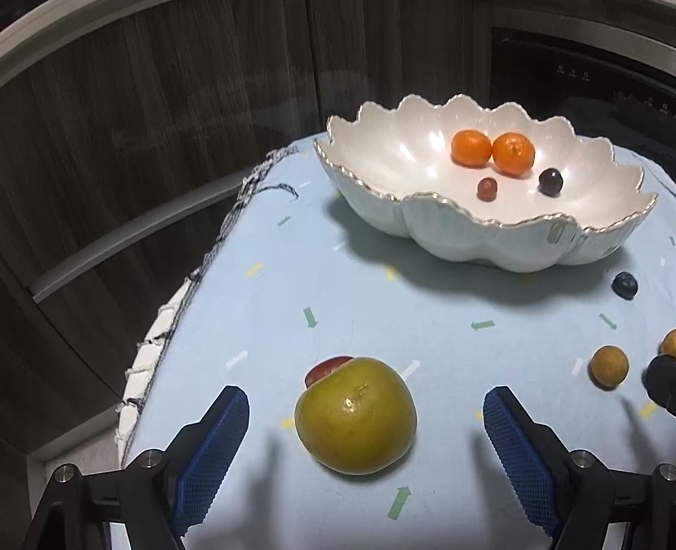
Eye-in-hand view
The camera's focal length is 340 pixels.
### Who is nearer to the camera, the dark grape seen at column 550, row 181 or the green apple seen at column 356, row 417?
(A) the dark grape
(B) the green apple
B

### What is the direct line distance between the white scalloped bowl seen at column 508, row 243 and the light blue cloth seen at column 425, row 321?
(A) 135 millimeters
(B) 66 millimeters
B

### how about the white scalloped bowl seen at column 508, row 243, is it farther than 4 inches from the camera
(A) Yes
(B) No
A

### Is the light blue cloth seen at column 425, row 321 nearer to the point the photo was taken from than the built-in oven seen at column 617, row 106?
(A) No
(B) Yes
B

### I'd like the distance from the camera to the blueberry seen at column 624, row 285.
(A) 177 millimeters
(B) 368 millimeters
A

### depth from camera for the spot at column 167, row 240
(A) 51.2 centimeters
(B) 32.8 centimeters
A

